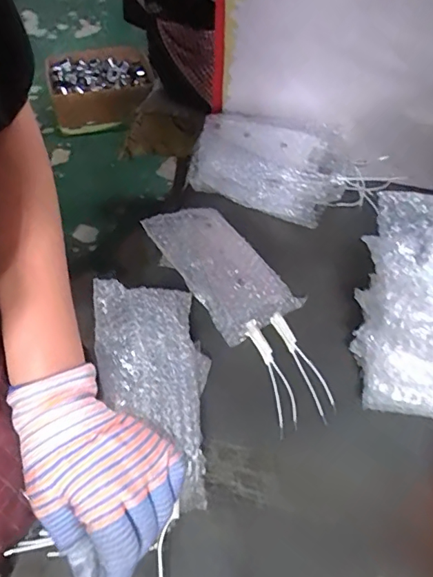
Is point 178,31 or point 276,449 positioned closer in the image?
point 276,449

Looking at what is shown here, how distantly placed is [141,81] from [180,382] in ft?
6.287

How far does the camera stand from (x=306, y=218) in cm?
59.7

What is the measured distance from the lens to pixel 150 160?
6.025 ft

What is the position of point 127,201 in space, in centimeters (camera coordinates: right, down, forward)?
(-34.9, -33.9, 185.0)

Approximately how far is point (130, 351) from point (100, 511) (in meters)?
0.135

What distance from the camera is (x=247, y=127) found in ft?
1.944

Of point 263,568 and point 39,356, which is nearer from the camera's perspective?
point 39,356

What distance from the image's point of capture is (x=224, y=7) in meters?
0.515

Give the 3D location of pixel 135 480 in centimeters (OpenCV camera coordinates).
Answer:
(-5.1, 12.0, 30.1)

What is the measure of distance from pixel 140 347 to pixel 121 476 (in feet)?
0.392

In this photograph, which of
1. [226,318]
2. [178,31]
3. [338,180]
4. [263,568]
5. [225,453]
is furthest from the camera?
[178,31]

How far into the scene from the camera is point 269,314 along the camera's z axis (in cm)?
46.6

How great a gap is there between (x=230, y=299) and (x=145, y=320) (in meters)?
0.102

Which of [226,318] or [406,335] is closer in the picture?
[406,335]

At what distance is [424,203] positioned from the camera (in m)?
0.339

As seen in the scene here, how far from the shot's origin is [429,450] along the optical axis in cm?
42.0

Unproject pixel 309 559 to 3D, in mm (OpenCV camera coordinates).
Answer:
(70, 204, 369)

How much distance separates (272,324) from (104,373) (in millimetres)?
178

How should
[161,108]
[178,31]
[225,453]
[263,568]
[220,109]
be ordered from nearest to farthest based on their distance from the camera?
[263,568]
[225,453]
[220,109]
[178,31]
[161,108]

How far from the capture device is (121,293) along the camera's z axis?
41.4 cm

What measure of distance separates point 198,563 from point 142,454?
4.50 inches

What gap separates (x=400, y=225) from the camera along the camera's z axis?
33.6 centimetres
